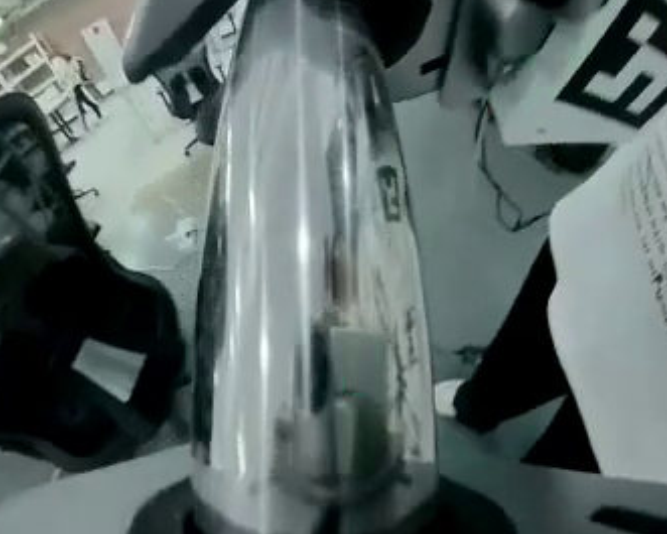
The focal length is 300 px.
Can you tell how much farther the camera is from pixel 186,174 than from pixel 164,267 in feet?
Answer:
2.3
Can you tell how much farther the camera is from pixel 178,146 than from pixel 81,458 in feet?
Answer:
7.9
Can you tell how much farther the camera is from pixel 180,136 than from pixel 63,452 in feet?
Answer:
8.5
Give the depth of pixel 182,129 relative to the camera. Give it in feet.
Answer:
10.1
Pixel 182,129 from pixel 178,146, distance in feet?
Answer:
1.2
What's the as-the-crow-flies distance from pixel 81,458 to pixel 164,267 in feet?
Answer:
3.8
